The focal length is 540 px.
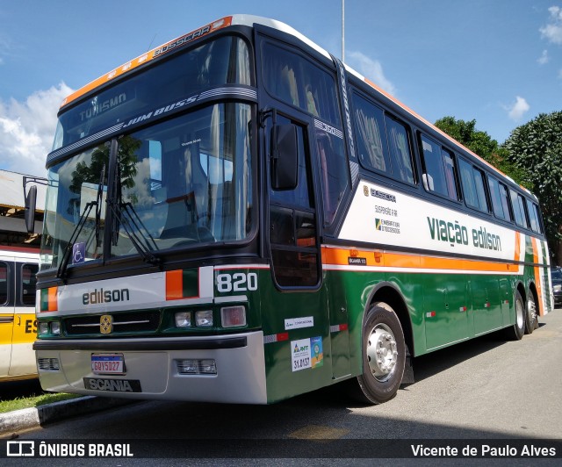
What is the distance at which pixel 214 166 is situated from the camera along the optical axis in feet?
13.5

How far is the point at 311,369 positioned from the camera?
4398 millimetres

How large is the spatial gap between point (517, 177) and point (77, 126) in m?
30.3

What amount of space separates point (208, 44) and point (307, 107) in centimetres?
107

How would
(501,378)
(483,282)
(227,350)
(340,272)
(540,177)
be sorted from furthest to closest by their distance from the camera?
(540,177) → (483,282) → (501,378) → (340,272) → (227,350)

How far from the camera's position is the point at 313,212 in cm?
478

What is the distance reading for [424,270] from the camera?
6805 mm

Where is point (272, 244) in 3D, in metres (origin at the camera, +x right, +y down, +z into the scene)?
(-0.07, 0.09, 4.20)

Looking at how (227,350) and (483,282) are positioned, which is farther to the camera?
(483,282)

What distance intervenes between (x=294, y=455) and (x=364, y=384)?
4.72 ft

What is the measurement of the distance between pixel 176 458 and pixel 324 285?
183cm

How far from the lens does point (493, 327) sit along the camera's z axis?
30.8 feet

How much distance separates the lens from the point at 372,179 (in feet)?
19.3

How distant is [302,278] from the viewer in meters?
4.46

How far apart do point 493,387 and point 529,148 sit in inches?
1215

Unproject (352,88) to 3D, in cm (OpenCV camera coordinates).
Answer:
(79, -160, 594)

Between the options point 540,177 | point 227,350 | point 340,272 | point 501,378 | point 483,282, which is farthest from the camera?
point 540,177

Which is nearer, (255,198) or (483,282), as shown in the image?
(255,198)

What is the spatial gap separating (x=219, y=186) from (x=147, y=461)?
7.21 ft

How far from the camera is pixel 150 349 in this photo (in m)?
4.10

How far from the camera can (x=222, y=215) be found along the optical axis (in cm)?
403

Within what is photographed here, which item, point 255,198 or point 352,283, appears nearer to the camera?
point 255,198

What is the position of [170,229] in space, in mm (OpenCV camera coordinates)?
(-863, -31, 4219)
